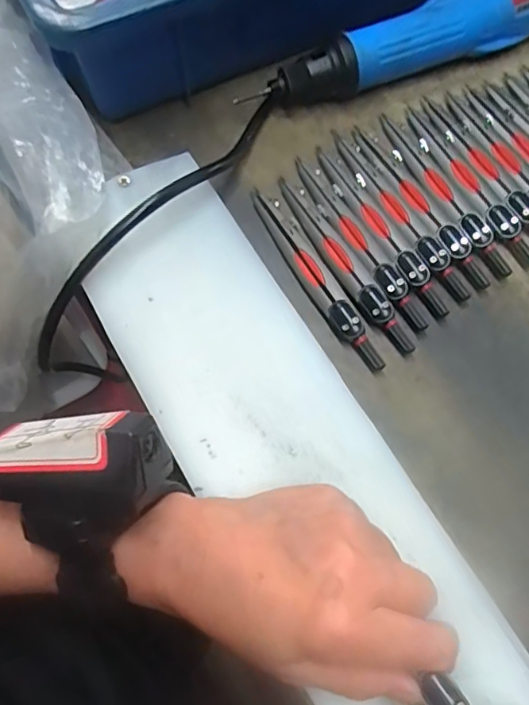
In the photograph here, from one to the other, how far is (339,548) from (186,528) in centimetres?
6.4

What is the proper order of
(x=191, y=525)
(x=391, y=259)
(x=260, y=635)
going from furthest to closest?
1. (x=391, y=259)
2. (x=191, y=525)
3. (x=260, y=635)

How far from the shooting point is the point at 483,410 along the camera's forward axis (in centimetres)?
28.8

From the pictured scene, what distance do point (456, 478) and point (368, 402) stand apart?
0.059 meters

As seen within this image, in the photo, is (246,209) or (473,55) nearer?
(246,209)

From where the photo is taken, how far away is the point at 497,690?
222 millimetres

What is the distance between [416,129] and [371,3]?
8.6 centimetres

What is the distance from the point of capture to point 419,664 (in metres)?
0.199

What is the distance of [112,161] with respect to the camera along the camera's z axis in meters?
0.348

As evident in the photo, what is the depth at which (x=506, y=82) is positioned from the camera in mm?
374

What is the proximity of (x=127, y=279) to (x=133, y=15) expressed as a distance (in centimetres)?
12.9

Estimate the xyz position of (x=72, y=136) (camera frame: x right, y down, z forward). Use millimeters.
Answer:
(-93, -104, 283)

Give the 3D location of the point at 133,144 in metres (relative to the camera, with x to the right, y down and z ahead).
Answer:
(-0.080, -0.127, 0.354)

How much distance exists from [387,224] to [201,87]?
15.1 centimetres

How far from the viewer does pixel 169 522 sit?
0.222 metres

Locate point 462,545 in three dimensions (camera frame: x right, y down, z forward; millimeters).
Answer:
(97, 95, 260)

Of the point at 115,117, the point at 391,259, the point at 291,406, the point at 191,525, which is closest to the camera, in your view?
the point at 191,525

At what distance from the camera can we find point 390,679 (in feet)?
0.664

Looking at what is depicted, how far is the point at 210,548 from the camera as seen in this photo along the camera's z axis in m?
0.215

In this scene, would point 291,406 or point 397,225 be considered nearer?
point 291,406

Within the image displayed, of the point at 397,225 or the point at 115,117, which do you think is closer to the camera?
the point at 397,225

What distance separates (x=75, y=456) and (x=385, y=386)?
167 millimetres

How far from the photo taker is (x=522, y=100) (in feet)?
1.193
